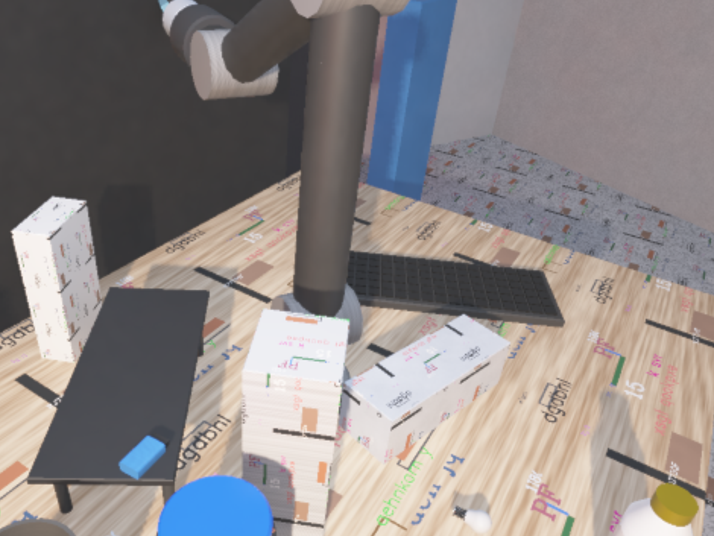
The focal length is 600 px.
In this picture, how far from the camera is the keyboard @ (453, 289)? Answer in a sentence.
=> The estimated depth of the keyboard @ (453, 289) from the camera is 87.8 cm.
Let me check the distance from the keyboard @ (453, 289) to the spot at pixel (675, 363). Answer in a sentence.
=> The actual distance between the keyboard @ (453, 289) and the spot at pixel (675, 363) is close to 29.9 cm.
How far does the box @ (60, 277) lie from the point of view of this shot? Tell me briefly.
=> Measured from the camera, the box @ (60, 277) is 62.7 cm away.
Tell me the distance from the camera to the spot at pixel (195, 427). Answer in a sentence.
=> The photo places the spot at pixel (195, 427) at a depth of 62.6 cm.
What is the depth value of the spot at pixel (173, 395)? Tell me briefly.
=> The depth of the spot at pixel (173, 395) is 55.7 cm.
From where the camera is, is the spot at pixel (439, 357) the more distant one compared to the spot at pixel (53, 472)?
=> yes
